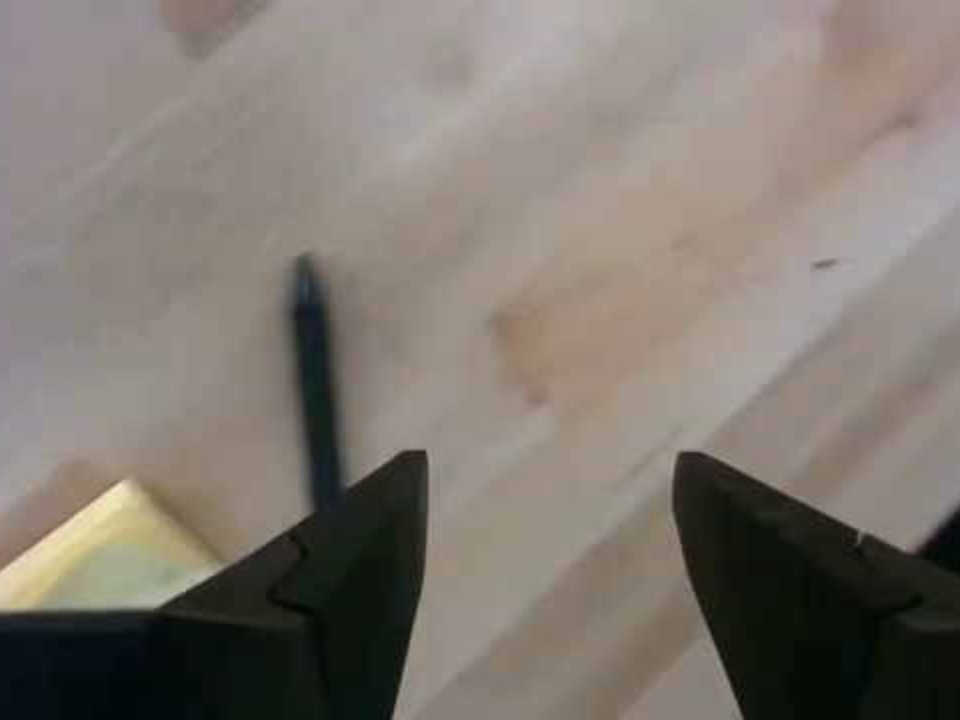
- pixel of the pen: column 315, row 407
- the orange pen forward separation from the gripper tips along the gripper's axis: Not visible.
